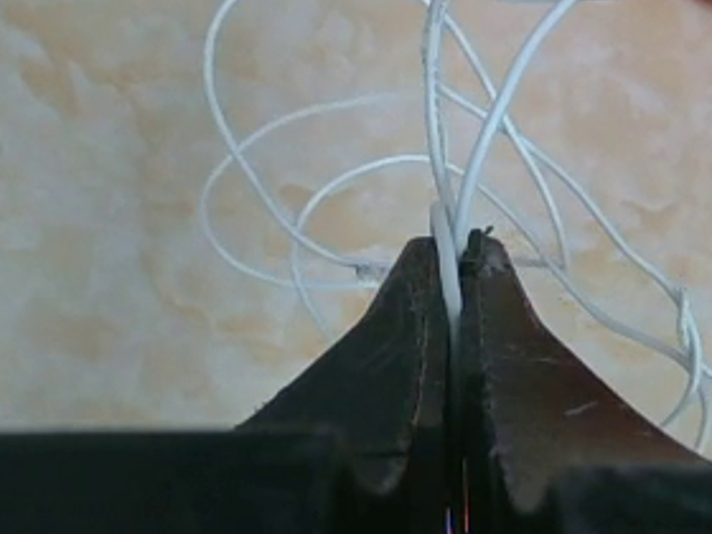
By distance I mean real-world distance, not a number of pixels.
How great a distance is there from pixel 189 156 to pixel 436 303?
27.4 cm

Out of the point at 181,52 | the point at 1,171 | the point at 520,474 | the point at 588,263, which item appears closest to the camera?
the point at 520,474

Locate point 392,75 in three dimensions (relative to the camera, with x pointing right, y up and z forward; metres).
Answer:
(0.015, 0.080, 0.407)

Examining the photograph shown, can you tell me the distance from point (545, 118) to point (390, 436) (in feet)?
1.182

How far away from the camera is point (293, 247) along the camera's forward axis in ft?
1.250

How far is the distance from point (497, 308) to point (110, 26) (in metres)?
0.301

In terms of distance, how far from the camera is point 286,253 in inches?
15.04

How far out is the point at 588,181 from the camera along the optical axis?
0.424 m

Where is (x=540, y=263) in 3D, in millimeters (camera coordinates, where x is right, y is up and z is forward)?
(76, 2, 404)

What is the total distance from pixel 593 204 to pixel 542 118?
0.043m

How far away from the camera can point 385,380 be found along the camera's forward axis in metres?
0.094

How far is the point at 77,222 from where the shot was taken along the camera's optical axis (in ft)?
1.188

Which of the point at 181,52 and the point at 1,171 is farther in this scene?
the point at 181,52

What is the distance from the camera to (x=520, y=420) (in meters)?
0.084

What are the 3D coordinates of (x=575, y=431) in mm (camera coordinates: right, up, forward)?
(18, -13, 82)

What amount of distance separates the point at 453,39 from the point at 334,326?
0.437 feet

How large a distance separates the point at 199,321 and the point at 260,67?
102 millimetres

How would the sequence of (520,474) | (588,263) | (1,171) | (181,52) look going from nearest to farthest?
(520,474)
(1,171)
(181,52)
(588,263)

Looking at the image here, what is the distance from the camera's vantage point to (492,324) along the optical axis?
4.31 inches

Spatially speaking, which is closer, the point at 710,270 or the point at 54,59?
the point at 54,59

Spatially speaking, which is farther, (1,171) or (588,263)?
(588,263)

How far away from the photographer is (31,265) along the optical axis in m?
0.356

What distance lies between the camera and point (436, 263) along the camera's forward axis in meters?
0.134
